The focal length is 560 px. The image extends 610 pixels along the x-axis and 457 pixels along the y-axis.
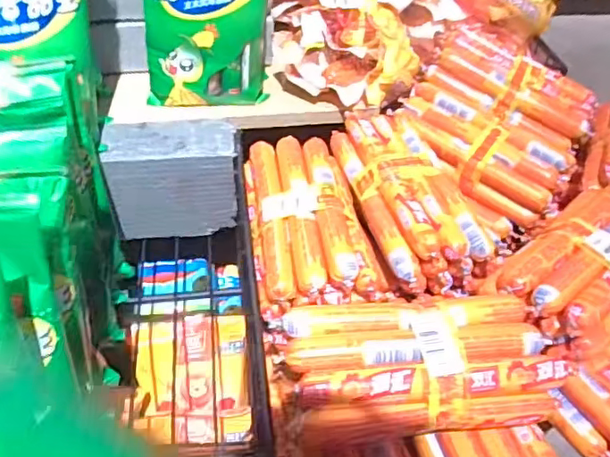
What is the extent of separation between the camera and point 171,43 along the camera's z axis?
458 mm

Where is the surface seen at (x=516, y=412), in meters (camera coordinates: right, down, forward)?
(0.122, 0.107, 0.323)

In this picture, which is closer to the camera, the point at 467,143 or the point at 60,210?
the point at 60,210

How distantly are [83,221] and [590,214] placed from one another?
1.205 feet

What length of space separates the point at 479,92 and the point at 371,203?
0.183m

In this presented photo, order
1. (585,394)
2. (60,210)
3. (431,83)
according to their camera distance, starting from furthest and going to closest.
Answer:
(431,83) → (585,394) → (60,210)

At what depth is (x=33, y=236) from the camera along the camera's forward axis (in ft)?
0.949

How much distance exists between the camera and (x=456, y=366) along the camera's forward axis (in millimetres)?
315

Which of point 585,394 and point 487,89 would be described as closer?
point 585,394

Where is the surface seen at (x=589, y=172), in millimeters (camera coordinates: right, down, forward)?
(248, -49, 485)

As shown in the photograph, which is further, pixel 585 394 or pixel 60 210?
pixel 585 394

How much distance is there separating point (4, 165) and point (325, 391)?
0.223 m

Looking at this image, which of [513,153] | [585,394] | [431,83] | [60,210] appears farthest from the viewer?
[431,83]

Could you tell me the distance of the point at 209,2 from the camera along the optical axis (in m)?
0.437

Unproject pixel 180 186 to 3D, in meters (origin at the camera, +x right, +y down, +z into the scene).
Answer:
(-0.108, -0.036, 0.484)

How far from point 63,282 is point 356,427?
191 millimetres

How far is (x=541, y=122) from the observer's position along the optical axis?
1.743 feet

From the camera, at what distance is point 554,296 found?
14.02 inches

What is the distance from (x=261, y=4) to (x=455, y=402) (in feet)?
1.077

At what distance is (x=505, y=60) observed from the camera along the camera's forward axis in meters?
0.543

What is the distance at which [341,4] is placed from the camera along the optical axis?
0.485m

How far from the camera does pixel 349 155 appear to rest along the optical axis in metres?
0.473

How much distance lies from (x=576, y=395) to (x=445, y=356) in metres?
0.131
